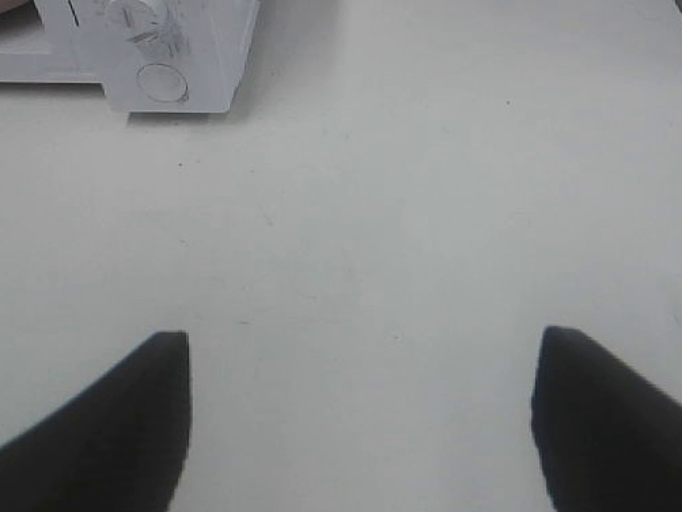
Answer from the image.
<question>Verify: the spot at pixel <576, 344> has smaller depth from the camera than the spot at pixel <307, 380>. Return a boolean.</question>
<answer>true</answer>
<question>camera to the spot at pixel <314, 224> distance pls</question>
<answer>46.9 centimetres</answer>
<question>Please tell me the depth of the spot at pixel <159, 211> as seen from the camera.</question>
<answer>48.4 centimetres</answer>
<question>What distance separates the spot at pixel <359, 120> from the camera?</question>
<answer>53.7 centimetres</answer>
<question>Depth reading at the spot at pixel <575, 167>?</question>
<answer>49.6 centimetres</answer>
